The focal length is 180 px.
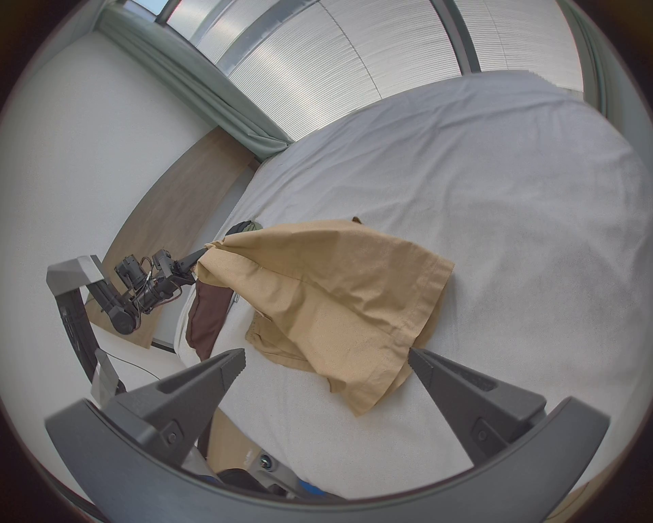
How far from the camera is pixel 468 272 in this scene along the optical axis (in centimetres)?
18.9

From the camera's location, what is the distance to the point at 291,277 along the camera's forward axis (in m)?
0.30

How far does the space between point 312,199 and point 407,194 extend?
0.28 meters

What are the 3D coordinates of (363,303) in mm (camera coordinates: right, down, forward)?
(46, 51, 210)

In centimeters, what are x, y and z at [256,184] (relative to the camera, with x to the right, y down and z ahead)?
(-42.8, -47.6, 98.9)

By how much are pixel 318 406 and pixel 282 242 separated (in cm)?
25.7

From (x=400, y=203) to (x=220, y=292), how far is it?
0.55 metres

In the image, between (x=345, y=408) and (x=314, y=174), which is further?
(x=314, y=174)

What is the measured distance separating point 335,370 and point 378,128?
0.73 m

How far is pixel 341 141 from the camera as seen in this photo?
0.64 meters

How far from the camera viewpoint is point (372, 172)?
1.340ft

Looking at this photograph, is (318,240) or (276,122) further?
(276,122)

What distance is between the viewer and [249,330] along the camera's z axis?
1.177ft

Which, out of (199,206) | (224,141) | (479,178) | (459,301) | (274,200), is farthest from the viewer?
(224,141)

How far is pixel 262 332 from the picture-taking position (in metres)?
0.34

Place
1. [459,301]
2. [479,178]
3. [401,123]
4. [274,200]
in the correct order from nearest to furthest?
[459,301] < [479,178] < [401,123] < [274,200]

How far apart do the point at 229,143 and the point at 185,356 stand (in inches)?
54.70

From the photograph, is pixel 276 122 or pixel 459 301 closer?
pixel 459 301

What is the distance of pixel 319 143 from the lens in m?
0.79

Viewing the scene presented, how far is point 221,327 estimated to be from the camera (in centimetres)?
46.0

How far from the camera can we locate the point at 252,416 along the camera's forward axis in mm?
257

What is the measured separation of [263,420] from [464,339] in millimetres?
346

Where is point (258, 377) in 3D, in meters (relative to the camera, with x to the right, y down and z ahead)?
(-0.133, 0.227, 0.299)
